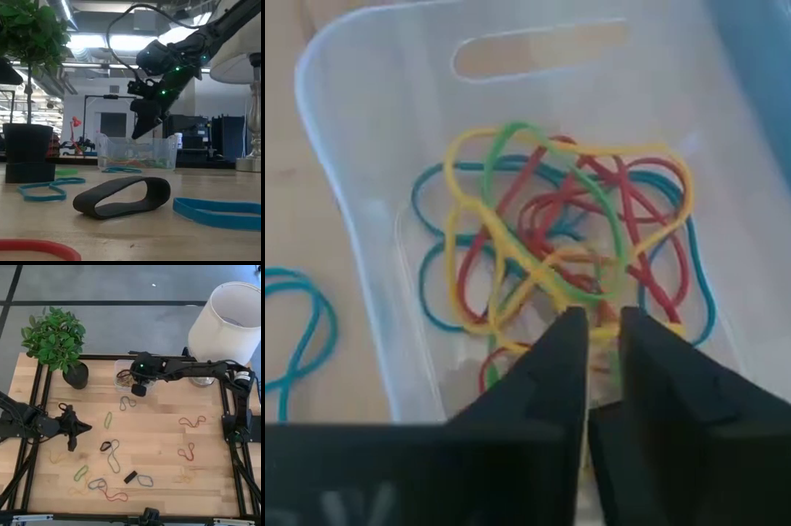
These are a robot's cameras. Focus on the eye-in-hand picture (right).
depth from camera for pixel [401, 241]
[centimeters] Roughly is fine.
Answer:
18cm.
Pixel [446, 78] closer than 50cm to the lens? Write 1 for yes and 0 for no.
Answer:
1
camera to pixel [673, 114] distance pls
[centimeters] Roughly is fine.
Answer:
22cm.
